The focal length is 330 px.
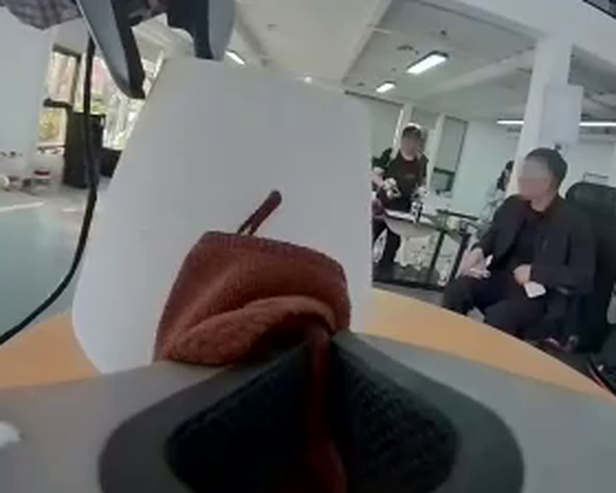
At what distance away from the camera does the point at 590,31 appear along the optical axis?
181.9cm

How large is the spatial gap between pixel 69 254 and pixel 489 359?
8.223ft

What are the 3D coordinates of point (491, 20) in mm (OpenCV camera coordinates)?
(1470, -1729, 2004)

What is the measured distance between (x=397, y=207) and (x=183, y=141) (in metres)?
2.739

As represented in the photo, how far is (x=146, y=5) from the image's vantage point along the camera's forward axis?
0.645 ft

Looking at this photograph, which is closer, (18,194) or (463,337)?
(463,337)

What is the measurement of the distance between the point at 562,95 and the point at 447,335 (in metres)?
2.011

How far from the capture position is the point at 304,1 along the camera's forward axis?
112.34 inches

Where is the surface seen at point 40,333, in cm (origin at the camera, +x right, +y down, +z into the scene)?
(-36.2, 13.4, 39.5)

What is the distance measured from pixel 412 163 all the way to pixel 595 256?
1727 mm

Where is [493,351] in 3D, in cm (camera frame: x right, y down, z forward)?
(36.1, 21.9, 60.9)

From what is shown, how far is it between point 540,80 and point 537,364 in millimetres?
2539

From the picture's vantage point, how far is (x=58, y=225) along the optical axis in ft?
8.089

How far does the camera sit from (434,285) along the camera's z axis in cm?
255.4

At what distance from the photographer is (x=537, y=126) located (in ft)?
6.810

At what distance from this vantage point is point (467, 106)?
4512mm

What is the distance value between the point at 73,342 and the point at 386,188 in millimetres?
2586

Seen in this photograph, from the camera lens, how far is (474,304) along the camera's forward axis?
1.486 metres

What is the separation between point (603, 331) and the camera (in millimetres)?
1757
